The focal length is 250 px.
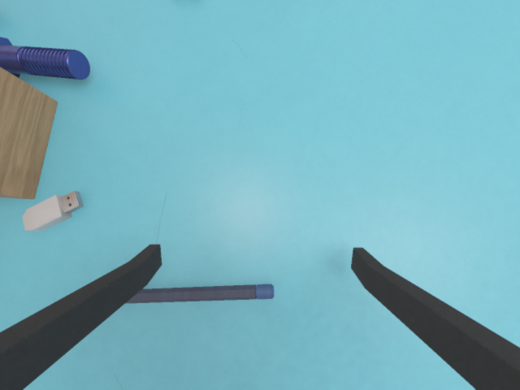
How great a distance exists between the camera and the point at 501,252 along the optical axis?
0.137 m

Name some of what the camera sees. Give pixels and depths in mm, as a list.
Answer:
- bolt (43, 61): 179 mm
- pencil (204, 293): 148 mm
- plug (51, 211): 171 mm

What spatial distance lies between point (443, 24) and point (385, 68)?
4.8cm

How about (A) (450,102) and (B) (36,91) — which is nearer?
(A) (450,102)

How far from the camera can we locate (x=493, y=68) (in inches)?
6.18

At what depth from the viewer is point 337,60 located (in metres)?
0.173

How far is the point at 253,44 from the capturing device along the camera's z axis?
18.5 cm

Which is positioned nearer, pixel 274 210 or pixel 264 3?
pixel 274 210

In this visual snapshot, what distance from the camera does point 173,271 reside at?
0.528ft

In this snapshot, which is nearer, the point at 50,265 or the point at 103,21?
the point at 50,265

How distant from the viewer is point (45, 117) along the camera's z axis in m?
0.189

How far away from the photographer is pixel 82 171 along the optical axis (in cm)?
18.4

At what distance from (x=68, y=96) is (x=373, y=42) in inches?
9.14

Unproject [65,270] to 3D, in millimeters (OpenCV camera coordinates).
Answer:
(-132, 51, 171)

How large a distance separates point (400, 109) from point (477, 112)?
4.4 centimetres

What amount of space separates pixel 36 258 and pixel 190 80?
166 millimetres

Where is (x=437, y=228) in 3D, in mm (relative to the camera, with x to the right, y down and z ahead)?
(102, 19, 144)

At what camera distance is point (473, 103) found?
15.5 centimetres
